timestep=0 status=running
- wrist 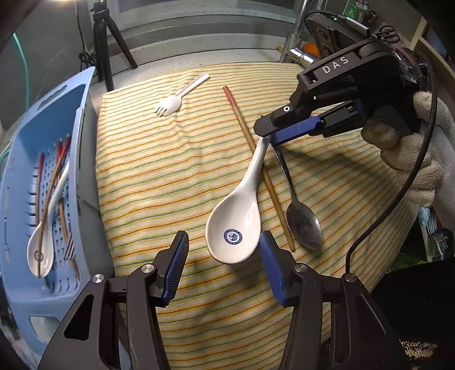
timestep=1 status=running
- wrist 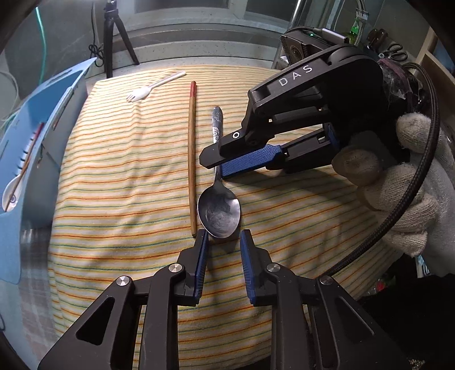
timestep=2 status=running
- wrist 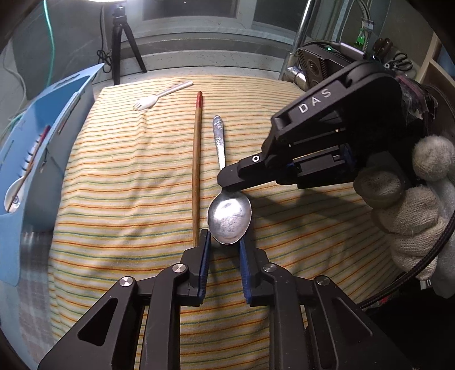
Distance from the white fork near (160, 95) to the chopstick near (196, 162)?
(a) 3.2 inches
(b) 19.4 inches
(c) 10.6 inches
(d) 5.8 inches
(d) 5.8 inches
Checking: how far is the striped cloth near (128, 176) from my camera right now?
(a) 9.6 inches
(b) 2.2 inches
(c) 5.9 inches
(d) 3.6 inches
(c) 5.9 inches
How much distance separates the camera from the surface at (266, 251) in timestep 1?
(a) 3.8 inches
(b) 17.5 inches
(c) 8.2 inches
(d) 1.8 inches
(a) 3.8 inches
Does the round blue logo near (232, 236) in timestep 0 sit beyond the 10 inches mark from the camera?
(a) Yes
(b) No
(b) No
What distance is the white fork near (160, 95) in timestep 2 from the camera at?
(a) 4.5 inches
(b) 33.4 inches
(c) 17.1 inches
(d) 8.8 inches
(d) 8.8 inches
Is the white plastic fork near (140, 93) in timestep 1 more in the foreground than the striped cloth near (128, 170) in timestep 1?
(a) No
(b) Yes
(a) No
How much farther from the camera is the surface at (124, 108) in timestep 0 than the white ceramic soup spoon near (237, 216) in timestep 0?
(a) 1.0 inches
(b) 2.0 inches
(b) 2.0 inches
